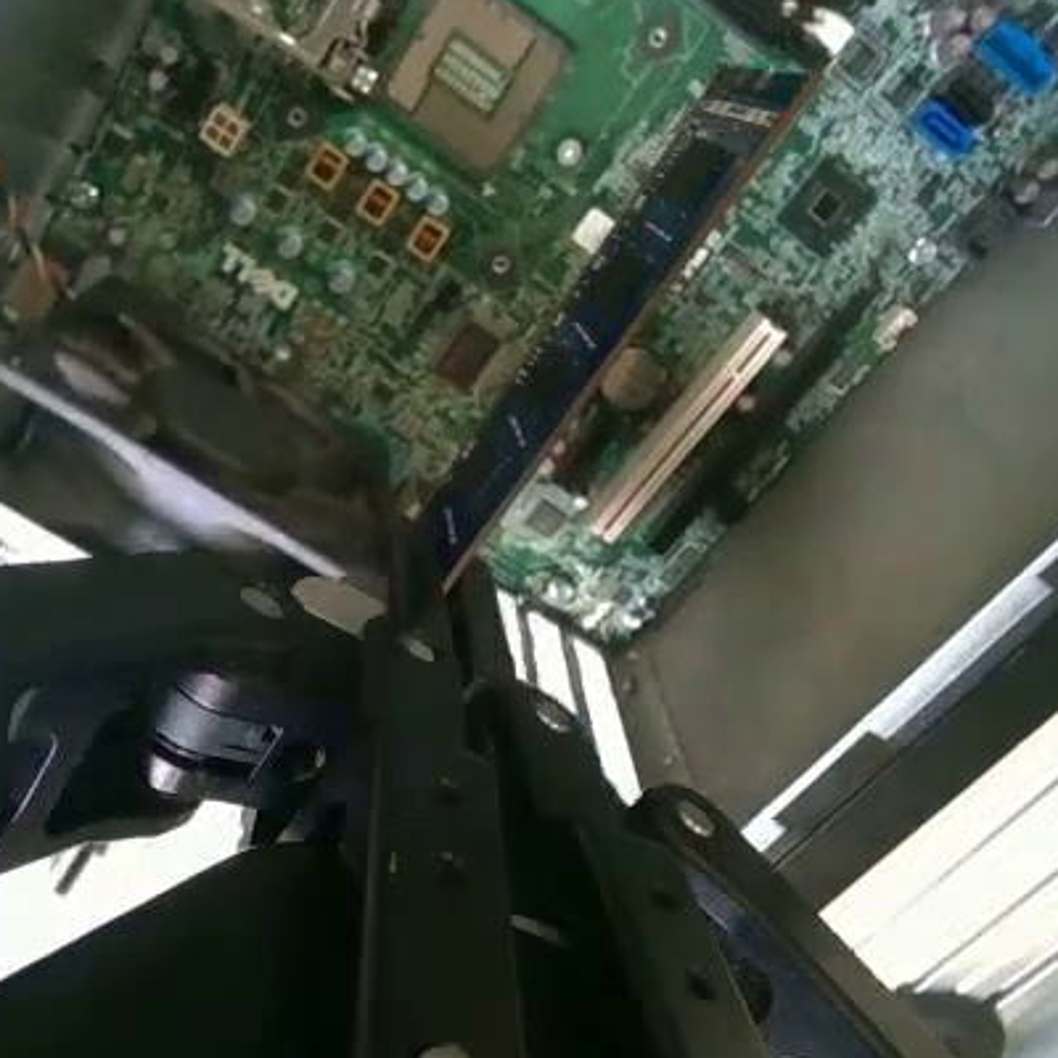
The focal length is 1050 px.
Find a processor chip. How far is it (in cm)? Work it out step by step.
Pixel: (480, 64)
Endpoints: (416, 33), (534, 114)
Apparent size = sqrt((534 - 416)^2 + (114 - 33)^2) = 143 px
True size ≈ 4.1 cm
Distance from the camera = focal length * true size / apparent size = 1050 * 4.1 / 143 = 30.1 cm
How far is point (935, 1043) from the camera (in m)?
0.093
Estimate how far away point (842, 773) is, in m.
0.231
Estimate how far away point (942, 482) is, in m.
0.285
